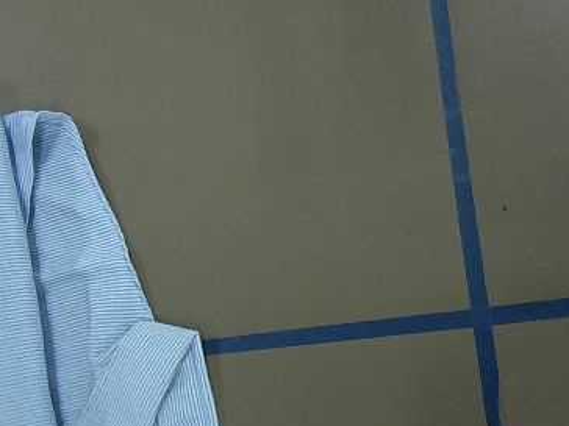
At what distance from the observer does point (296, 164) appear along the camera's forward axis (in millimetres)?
447

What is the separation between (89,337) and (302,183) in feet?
0.590

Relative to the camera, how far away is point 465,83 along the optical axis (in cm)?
41.0

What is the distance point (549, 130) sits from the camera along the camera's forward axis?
0.387 metres

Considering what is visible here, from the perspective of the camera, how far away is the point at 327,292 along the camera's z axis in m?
0.427

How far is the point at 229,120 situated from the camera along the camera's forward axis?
0.470 meters

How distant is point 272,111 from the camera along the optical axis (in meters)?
0.458

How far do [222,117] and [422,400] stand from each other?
0.216 m

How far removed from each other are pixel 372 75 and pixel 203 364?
20.5 centimetres

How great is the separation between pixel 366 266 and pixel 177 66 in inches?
7.57

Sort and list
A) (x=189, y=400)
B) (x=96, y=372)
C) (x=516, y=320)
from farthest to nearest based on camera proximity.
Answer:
(x=96, y=372) → (x=189, y=400) → (x=516, y=320)

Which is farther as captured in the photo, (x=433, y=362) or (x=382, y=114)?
(x=382, y=114)

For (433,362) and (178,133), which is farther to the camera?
(178,133)

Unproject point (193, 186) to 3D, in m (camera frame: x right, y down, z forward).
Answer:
(-0.059, -0.017, 0.475)

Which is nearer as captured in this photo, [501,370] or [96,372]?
[501,370]

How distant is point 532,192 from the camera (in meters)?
0.387

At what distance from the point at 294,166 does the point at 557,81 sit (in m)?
0.161

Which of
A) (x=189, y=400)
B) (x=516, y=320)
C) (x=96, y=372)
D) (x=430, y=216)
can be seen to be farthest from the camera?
(x=96, y=372)

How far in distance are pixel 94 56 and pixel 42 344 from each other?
203 millimetres

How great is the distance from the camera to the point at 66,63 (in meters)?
0.534

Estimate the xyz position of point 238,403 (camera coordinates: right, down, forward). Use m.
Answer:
(-0.028, 0.115, 0.442)

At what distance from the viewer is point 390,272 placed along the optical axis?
0.414 meters

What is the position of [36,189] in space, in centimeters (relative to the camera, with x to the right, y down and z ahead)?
(-17.7, -1.7, 52.8)
